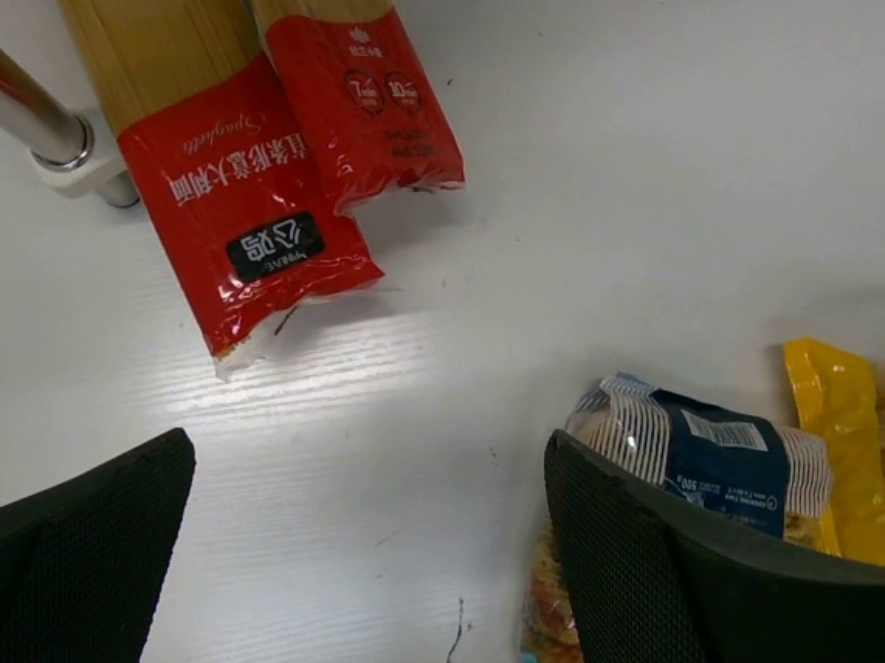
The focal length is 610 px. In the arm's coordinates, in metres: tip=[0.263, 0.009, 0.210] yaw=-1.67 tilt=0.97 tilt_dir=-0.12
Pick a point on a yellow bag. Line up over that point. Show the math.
Yellow bag: pixel (831, 380)
Where the gripper would land: (371, 429)
Gap right in the image: about 0.256 m
Gap up in the image: about 0.030 m
Image right, in the arm's axes = (cos(yaw), sin(yaw)) = (cos(-1.67), sin(-1.67)) = (-0.099, -0.995)
Image up, in the arm's axes = (-sin(yaw), cos(yaw)) = (0.995, -0.099)
Move = gap right * image right + gap up * image up = 0.256 * (-0.099, -0.995) + 0.030 * (0.995, -0.099) = (0.005, -0.258) m
Goal = tip + move = (0.263, 0.009) + (0.005, -0.258) = (0.268, -0.249) m
Length of the move = sqrt(0.005^2 + (-0.258)^2) = 0.258 m
Lined up already (within 0.02 m)? 0.258 >= 0.02, so no
